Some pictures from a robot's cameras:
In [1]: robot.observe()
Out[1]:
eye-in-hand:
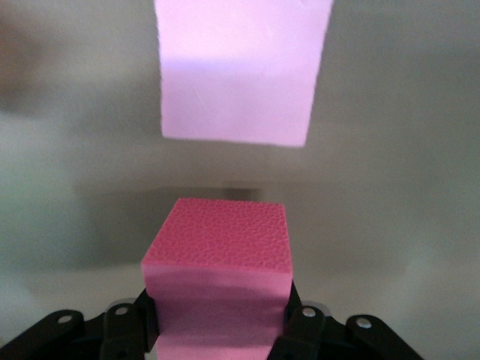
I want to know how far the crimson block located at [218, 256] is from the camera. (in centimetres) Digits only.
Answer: 11.9
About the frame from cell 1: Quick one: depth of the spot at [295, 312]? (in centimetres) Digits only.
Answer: 11.4
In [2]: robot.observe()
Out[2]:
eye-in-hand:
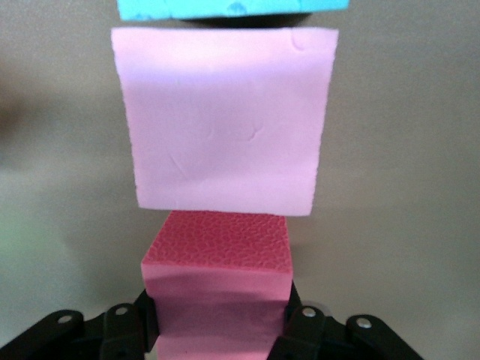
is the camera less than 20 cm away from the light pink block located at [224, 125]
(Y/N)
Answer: Y.
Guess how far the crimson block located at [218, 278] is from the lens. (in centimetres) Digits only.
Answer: 11.6
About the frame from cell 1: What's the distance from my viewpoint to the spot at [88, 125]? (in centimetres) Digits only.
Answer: 18.7
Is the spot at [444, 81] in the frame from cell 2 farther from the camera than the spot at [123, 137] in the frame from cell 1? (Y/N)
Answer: N.
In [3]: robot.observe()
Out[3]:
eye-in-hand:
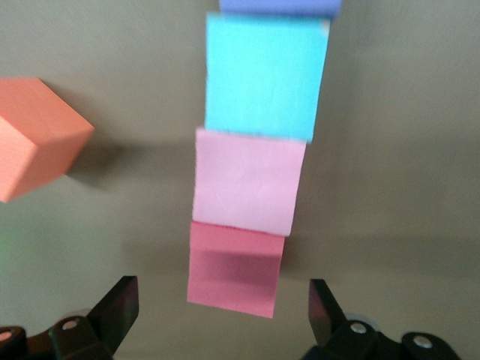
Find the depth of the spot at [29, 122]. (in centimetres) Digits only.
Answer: 19.7
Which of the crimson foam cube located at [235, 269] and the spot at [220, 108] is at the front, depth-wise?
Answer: spot at [220, 108]
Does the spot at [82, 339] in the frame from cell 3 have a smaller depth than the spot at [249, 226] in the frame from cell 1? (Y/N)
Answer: Y.
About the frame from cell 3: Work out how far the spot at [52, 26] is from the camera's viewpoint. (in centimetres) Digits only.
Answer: 21.8
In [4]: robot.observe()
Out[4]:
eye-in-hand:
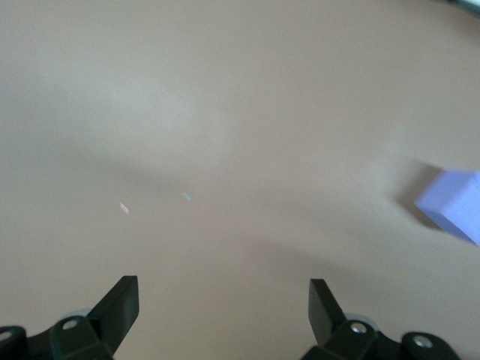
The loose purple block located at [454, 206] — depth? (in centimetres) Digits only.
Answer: 32.2
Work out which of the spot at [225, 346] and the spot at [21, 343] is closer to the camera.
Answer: spot at [21, 343]
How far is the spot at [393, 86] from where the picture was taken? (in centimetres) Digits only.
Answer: 37.2
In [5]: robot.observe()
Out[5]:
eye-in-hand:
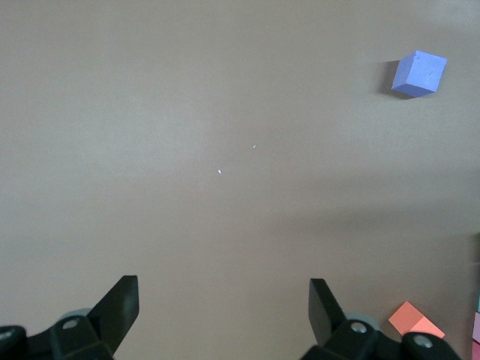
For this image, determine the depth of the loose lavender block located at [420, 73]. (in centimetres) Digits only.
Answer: 53.2
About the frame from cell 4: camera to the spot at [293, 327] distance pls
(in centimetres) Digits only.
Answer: 40.7
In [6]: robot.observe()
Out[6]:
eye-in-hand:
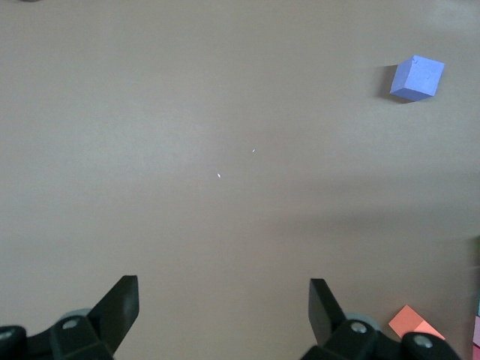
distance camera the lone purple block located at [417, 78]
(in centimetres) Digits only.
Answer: 53.5
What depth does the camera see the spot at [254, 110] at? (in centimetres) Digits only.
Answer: 60.2
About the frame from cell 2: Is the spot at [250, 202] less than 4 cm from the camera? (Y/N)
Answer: N.
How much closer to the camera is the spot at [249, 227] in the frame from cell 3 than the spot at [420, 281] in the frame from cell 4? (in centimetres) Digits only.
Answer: 21.3
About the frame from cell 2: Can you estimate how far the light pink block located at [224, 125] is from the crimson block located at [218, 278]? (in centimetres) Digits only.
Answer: 6.2
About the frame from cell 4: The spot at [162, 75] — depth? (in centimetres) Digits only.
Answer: 38.1
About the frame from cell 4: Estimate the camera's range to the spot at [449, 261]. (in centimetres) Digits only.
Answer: 39.0
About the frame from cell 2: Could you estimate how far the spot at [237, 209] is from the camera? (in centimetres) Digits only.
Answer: 10.3
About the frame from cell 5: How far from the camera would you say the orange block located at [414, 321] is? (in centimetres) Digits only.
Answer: 59.8
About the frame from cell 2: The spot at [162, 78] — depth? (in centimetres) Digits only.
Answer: 8.4
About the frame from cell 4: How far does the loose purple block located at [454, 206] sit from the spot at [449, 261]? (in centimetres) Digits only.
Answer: 11.4
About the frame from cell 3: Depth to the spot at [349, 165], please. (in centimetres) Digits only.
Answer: 22.0
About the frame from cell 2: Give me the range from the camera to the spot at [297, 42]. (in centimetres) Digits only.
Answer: 7.7
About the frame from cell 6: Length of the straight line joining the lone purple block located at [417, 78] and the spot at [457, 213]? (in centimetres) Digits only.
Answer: 30.7
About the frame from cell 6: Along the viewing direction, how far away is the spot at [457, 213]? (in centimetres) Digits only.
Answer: 62.1
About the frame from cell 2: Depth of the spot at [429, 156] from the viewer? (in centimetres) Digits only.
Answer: 15.2
